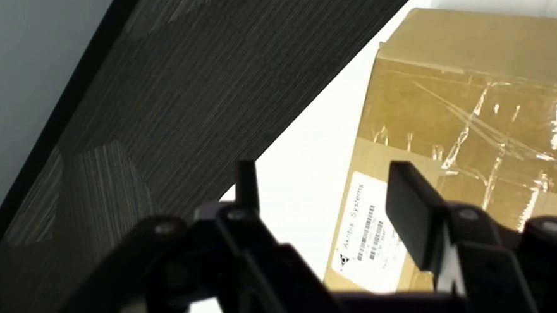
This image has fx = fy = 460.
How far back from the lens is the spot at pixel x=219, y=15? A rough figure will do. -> roughly 5 ft
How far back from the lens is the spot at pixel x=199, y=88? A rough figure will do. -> roughly 5 ft
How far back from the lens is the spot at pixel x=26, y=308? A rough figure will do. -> roughly 7 ft
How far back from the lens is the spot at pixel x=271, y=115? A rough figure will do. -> roughly 4 ft
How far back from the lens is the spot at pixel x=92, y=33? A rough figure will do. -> roughly 5 ft
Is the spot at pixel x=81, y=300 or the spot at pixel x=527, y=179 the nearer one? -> the spot at pixel x=81, y=300
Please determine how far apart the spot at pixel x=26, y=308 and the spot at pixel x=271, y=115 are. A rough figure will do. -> roughly 5 ft
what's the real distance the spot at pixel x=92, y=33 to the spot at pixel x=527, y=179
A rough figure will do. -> roughly 5 ft
